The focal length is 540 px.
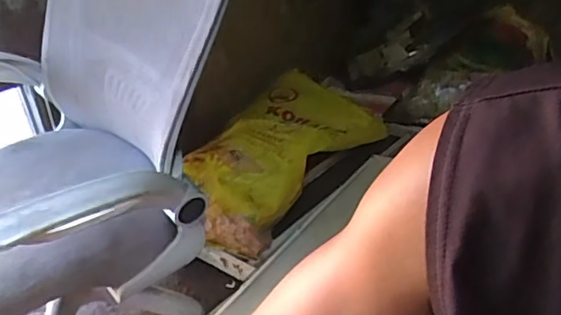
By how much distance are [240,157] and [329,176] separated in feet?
1.014

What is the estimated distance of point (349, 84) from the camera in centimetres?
169.8

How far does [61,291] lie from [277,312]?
0.549m

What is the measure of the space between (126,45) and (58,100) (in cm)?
23.5

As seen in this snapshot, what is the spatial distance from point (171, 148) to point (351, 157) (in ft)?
2.528

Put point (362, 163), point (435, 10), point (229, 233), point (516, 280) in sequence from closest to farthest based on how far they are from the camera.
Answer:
1. point (516, 280)
2. point (229, 233)
3. point (362, 163)
4. point (435, 10)

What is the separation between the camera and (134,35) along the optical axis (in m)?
0.990

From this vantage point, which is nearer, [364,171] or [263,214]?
[263,214]

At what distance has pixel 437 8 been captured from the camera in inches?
67.72

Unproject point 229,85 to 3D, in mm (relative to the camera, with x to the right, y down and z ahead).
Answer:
(-168, -240, 1793)

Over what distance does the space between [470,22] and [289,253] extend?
1.018 metres

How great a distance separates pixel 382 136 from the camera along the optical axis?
1.489 m

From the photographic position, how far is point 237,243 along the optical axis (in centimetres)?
117.4

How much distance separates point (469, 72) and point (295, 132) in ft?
1.771

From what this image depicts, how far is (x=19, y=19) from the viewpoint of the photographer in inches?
52.05

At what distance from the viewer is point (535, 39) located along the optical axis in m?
1.671

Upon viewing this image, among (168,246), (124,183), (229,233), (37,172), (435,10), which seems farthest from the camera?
(435,10)

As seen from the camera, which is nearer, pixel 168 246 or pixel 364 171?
pixel 168 246

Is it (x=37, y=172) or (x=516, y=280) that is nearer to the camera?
(x=516, y=280)

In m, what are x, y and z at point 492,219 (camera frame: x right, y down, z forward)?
(0.099, 0.029, 0.252)

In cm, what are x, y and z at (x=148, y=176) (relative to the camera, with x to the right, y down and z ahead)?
(-19.3, 2.8, 79.3)

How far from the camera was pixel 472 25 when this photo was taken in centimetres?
170.7

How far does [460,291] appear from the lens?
262 mm
